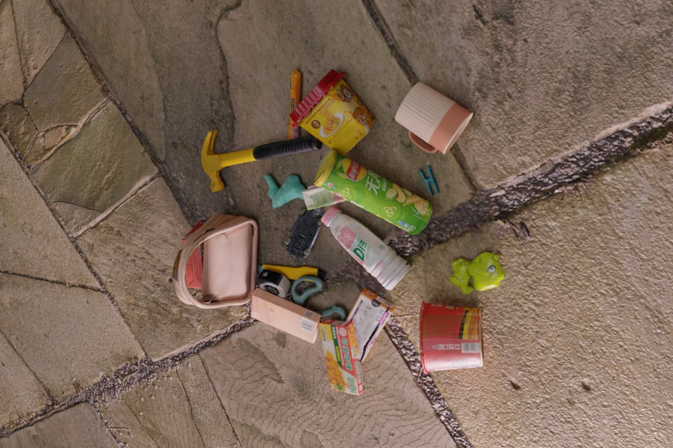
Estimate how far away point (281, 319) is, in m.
1.296
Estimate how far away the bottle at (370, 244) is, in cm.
117.0
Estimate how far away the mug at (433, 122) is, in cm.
103.2
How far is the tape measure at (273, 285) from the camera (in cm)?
130.1
